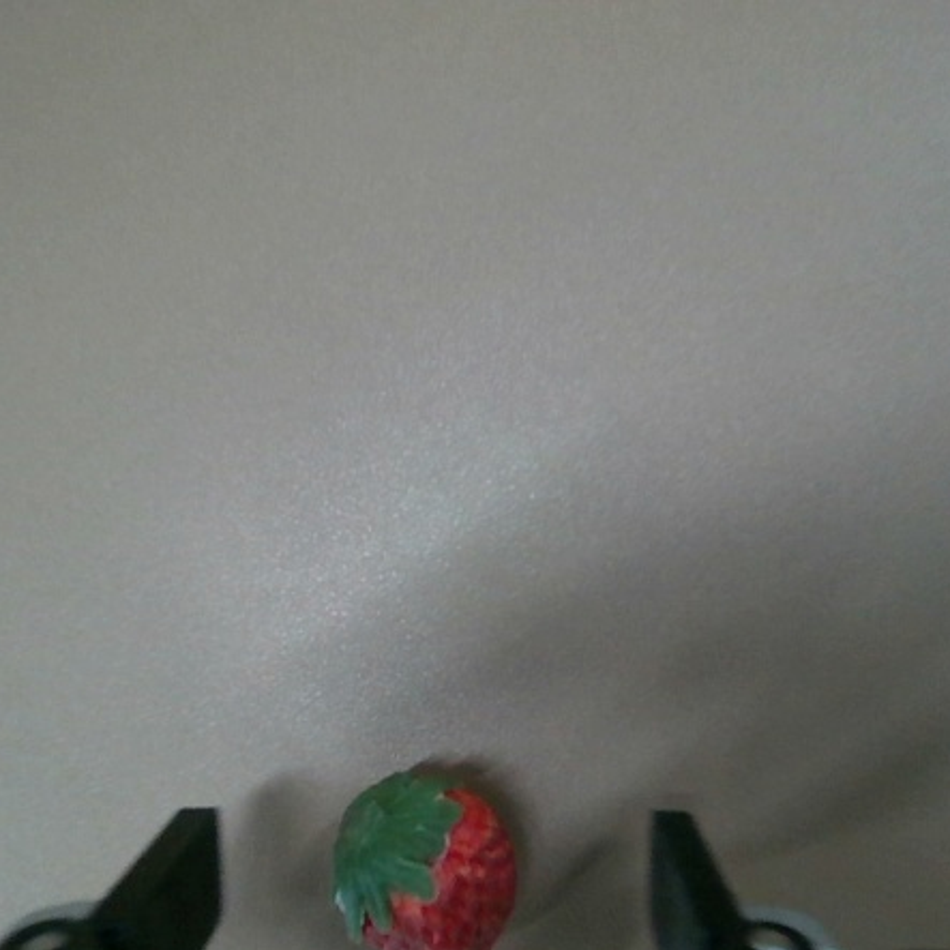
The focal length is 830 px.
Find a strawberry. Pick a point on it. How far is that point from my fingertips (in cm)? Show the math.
Where the fingertips would meet: pixel (434, 838), depth ≈ 16.4 cm
Strawberry: pixel (425, 878), depth ≈ 14.4 cm
Forward = object depth − fingertip depth = 14.4 − 16.4 = -2.0 cm
Right of the fingertips ≈ 0.0 cm
Down from the fingertips ≈ -0.1 cm
Total distance = √(forward² + right² + down²) = √((-2.0)² + 0.0² + (-0.1)²) = 2.0 cm
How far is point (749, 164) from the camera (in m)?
0.161
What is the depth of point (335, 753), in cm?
16.3
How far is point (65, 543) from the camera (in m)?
0.173
